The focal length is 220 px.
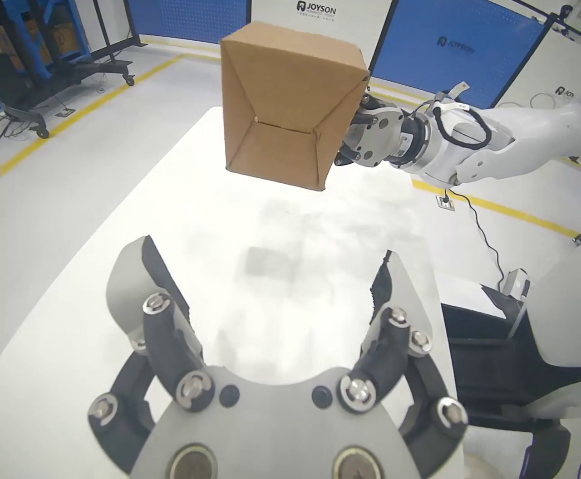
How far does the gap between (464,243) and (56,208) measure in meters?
2.32

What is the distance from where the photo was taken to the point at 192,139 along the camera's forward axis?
1.710 feet

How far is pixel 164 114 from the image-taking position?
170.8 centimetres

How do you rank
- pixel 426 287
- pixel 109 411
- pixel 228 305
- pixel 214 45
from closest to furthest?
1. pixel 109 411
2. pixel 228 305
3. pixel 426 287
4. pixel 214 45

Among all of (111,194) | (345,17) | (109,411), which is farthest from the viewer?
(345,17)

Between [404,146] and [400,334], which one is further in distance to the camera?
[404,146]

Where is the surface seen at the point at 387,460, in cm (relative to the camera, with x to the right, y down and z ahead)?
(2.4, 4.8, 4.4)

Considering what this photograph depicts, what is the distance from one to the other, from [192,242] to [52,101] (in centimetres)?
253.3

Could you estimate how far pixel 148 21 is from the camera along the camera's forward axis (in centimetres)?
241.3

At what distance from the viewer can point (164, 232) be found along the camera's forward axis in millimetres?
364

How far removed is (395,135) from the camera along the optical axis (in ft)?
0.83

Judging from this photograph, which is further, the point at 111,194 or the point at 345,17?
the point at 345,17

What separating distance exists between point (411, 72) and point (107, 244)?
3.20 metres

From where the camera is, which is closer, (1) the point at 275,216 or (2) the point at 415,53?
(1) the point at 275,216

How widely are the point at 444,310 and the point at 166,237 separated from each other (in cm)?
78.0

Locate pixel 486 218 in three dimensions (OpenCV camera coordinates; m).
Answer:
(1.461, -0.174, 1.436)

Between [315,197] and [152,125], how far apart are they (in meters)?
1.72

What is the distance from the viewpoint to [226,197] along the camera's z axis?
43.1cm

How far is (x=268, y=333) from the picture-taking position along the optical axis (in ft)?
0.98

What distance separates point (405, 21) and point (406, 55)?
1.014 feet

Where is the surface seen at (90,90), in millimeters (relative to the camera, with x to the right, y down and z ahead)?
(-1706, -1402, 1822)

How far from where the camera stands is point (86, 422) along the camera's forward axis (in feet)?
0.68

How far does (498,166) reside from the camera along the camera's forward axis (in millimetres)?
281
